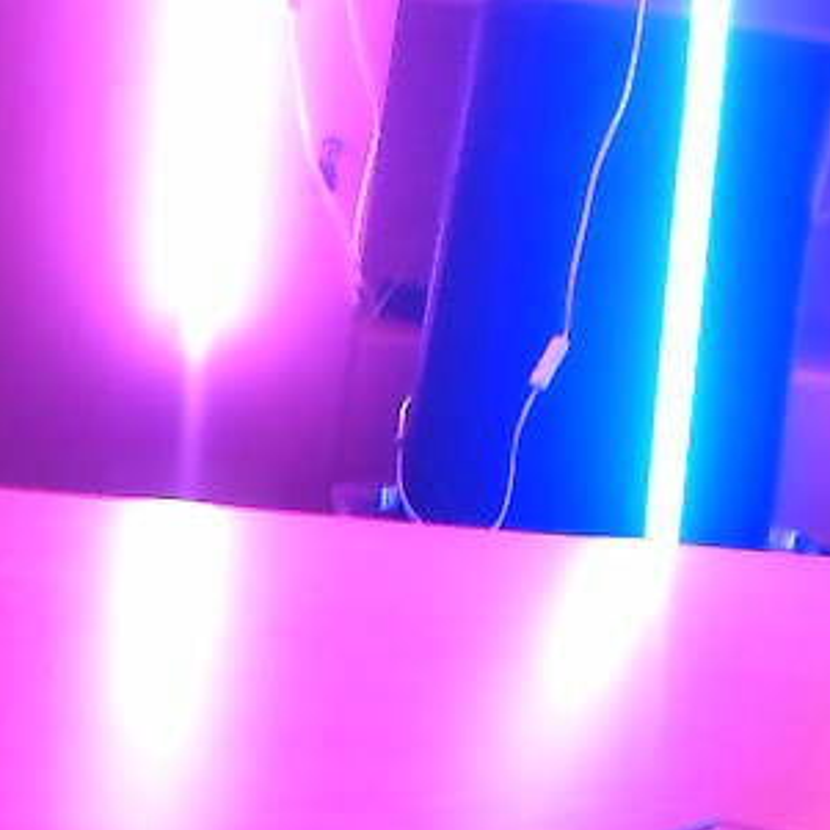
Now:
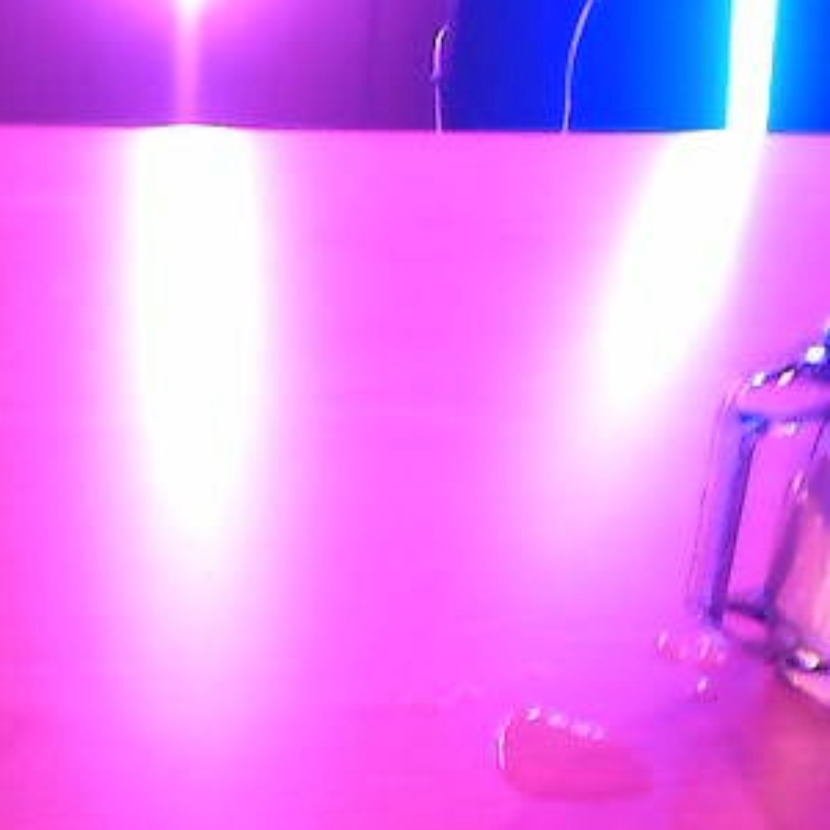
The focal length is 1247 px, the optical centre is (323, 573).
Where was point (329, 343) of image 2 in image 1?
[281, 746]
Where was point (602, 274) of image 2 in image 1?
[518, 688]
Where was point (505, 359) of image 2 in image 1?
[429, 774]
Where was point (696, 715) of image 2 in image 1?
out of view
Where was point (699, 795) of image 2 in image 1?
out of view
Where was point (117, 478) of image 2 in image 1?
out of view
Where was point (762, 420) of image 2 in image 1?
out of view
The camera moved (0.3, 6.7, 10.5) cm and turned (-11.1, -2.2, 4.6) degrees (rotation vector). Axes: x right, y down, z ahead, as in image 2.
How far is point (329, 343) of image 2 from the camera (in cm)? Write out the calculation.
In image 1: (281, 746)
Lens distortion: small
Corrected for the turn = (281, 746) rotated by (11.1, 2.2, -4.6) degrees = (333, 504)
Disparity in y = 504 - 343 = 161 px
Pixels from centre = 504 - 573 = -69 px
Depth = (focal length * move down - pixels from centre * move ahead) / disparity = (1247 * 6.7 - (-69) * 10.5) / 161 = (8354.9 - (-724.5)) / 161 = 9079.4 / 161 = 56.4 cm
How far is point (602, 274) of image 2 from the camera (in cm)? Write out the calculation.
In image 1: (518, 688)
Lens distortion: small
Corrected for the turn = (518, 688) rotated by (11.1, 2.2, -4.6) degrees = (567, 428)
Disparity in y = 428 - 274 = 154 px
Pixels from centre = 428 - 573 = -145 px
Depth = (focal length * move down - pixels from centre * move ahead) / disparity = (1247 * 6.7 - (-145) * 10.5) / 154 = (8354.9 - (-1522.5)) / 154 = 9877.4 / 154 = 64.1 cm
